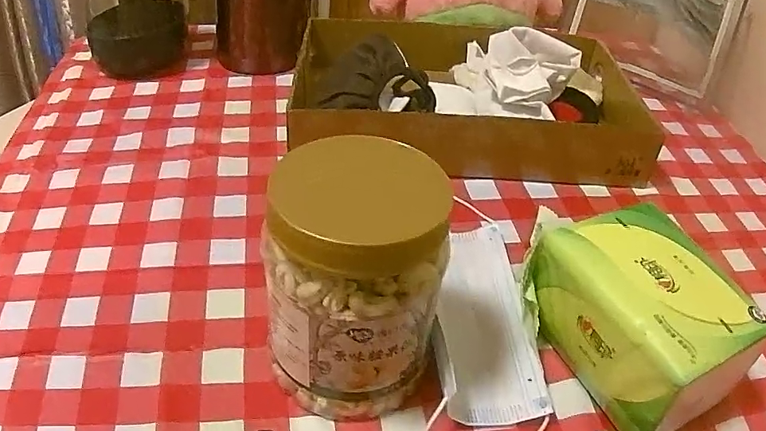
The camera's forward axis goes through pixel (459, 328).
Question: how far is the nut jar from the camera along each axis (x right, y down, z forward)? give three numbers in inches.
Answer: (-1.5, -0.3, 10.6)

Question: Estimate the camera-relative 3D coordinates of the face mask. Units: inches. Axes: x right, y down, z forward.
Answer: (1.5, 1.0, 15.4)

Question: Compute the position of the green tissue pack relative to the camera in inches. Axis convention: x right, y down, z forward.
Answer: (4.4, 0.6, 12.1)

